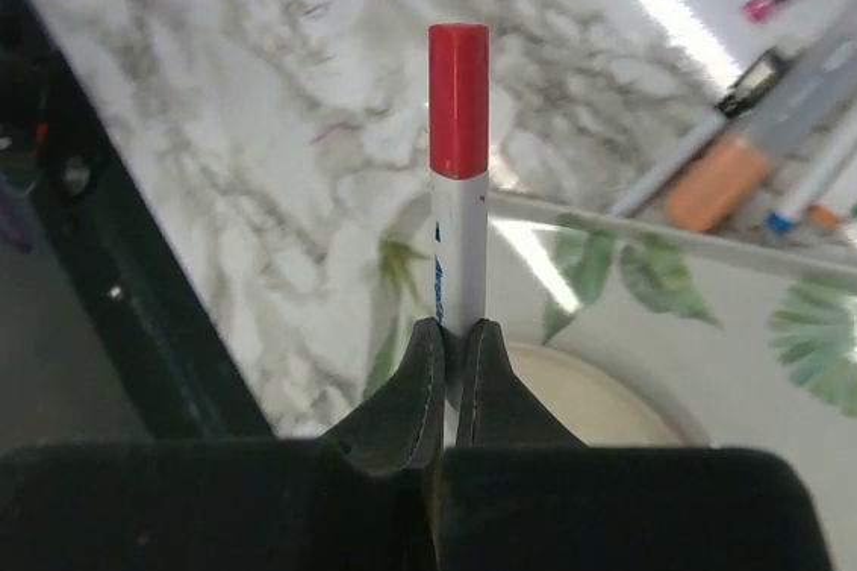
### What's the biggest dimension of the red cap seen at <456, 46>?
1.2 in

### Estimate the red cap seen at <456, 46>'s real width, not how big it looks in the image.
0.5 in

